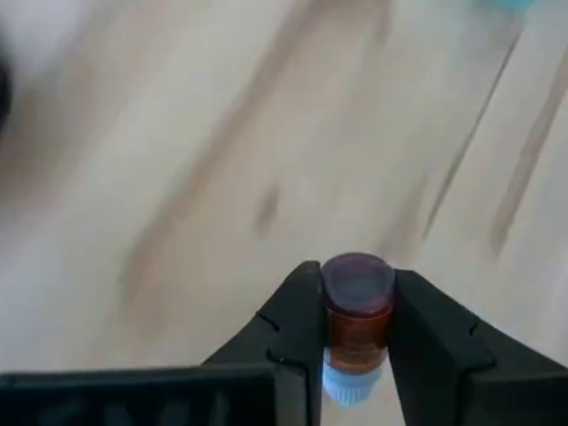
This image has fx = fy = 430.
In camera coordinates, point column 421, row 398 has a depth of 0.07 m.
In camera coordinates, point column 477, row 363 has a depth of 0.06 m.
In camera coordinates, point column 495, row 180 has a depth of 0.25 m.
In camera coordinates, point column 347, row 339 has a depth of 0.09 m.
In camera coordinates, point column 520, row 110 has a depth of 0.26 m.
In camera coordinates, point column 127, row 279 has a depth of 0.22 m.
